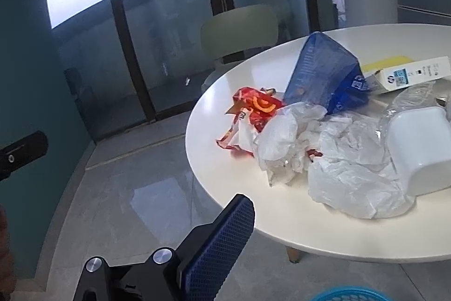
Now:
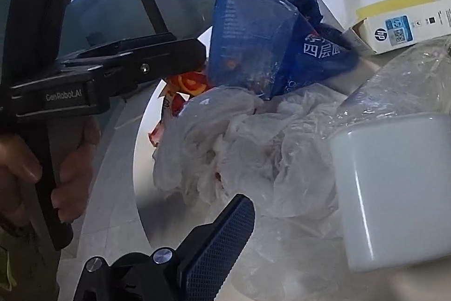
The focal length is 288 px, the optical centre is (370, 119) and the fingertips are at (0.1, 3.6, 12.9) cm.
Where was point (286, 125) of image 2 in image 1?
[347, 126]
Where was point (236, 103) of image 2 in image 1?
[314, 112]
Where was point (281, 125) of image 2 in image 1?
[344, 126]
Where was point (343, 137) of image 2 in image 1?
[396, 118]
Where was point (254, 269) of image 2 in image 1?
[346, 191]
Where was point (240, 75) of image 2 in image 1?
[306, 99]
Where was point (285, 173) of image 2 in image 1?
[357, 146]
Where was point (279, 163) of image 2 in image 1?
[351, 142]
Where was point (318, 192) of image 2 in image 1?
[377, 155]
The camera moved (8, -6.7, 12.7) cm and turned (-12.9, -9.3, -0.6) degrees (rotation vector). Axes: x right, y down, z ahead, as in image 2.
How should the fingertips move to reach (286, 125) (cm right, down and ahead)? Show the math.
In image 1: (347, 126)
Lens distortion: small
Corrected for the turn = (347, 126) rotated by (12.9, 9.3, 0.6) degrees = (394, 60)
Shift in x = 394 - 286 = 108 px
Pixels from centre = 394 - 370 = 24 px
Depth = (focal length * move right - pixels from centre * move ahead) / shift = (288 * 8 - 24 * 12.7) / 108 = (2304 - 304.8) / 108 = 1999.2 / 108 = 18.5 cm
Right of the camera ~ -5.6 cm
Down from the camera ~ 0.4 cm
Offset = (right, down, depth) - fingertips = (-5.6, 0.4, 18.5) - (0.1, 3.6, 12.9) = (-5.7, -3.2, 5.6) cm
If I closed now, would that point be between the fingertips? no
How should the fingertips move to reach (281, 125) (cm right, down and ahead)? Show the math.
In image 1: (344, 126)
Lens distortion: small
Corrected for the turn = (344, 126) rotated by (12.9, 9.3, 0.6) degrees = (391, 60)
Shift in x = 391 - 281 = 110 px
Pixels from centre = 391 - 370 = 21 px
Depth = (focal length * move right - pixels from centre * move ahead) / shift = (288 * 8 - 21 * 12.7) / 110 = (2304 - 266.7) / 110 = 2037.3 / 110 = 18.5 cm
Right of the camera ~ -5.9 cm
Down from the camera ~ 0.4 cm
Offset = (right, down, depth) - fingertips = (-5.9, 0.4, 18.5) - (0.1, 3.6, 12.9) = (-6.0, -3.2, 5.6) cm
If I closed now, would that point be between the fingertips? no
